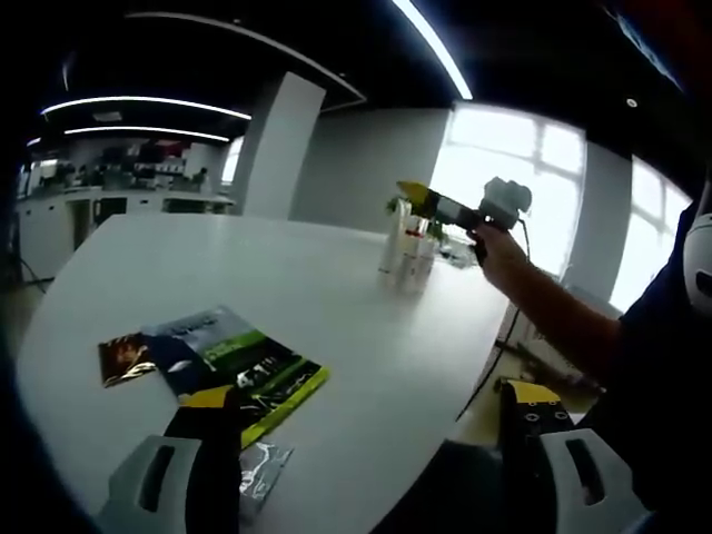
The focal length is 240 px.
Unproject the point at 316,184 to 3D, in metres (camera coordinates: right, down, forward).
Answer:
(-0.805, -1.546, 3.514)

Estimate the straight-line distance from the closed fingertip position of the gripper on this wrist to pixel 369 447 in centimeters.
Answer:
6.5

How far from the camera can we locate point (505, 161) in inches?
79.51

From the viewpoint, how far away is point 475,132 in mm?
2149

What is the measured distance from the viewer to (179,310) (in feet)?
0.67

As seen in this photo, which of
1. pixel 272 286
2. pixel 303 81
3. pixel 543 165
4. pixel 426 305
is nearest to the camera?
pixel 272 286

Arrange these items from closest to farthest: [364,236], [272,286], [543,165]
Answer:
[272,286] < [364,236] < [543,165]

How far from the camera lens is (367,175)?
2.99m

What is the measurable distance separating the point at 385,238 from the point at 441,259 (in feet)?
1.51

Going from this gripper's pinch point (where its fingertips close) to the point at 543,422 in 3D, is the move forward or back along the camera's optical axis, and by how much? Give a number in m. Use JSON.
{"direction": "back", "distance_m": 0.068}

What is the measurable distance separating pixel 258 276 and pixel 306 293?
93mm

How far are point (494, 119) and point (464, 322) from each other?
9.238 ft

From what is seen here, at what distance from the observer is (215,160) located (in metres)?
4.13

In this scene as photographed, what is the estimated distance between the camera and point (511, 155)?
1.97 meters

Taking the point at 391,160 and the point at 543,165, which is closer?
the point at 543,165

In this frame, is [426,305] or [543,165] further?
[543,165]

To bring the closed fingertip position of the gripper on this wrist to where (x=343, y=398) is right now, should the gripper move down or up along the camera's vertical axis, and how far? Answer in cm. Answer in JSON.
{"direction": "down", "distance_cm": 4.6}

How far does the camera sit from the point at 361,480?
0.11 meters

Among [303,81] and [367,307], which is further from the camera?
[303,81]

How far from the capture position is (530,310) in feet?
0.84

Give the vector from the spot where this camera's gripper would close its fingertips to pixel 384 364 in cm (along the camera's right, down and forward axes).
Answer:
(2.1, 3.8, 11.5)

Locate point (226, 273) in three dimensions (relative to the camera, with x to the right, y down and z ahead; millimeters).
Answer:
(-234, -13, 345)

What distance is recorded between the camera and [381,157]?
286.4 centimetres

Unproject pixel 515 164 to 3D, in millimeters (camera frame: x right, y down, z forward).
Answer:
(1610, -1260, 1958)

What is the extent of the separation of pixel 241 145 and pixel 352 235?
8.895ft

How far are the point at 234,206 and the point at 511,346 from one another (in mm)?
3729

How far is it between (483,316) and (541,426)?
477 mm
